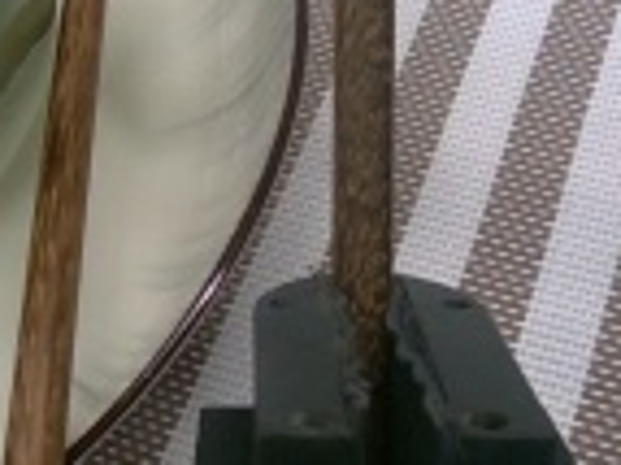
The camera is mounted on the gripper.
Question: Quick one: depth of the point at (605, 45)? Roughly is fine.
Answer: 18 centimetres

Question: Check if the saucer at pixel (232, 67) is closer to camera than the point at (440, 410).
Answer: no

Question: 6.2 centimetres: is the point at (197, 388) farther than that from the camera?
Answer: yes

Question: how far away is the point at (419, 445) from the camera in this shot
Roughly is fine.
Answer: 8 centimetres

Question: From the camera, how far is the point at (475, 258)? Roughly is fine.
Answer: 16 centimetres

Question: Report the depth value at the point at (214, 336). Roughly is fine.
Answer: 15 centimetres

